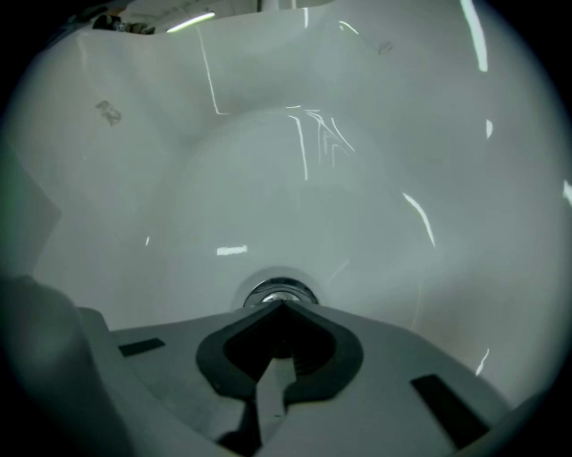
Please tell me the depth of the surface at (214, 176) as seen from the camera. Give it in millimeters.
252

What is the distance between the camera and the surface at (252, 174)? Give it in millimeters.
250

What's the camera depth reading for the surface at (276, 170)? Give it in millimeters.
251

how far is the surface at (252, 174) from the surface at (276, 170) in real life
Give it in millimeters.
48

